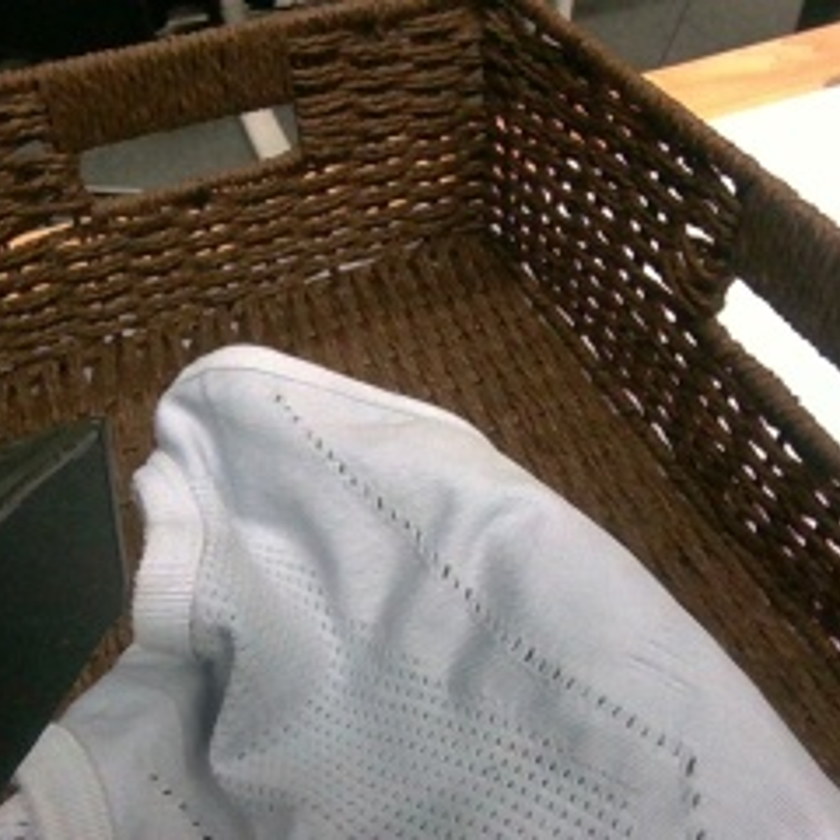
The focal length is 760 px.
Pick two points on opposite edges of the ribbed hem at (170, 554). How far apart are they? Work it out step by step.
True size ≈ 1.3 cm
Endpoints: (145, 554), (201, 554)
Size in the image = 201 − 145 = 56 px
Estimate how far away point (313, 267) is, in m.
0.34
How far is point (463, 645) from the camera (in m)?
0.19
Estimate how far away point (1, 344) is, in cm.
30.0
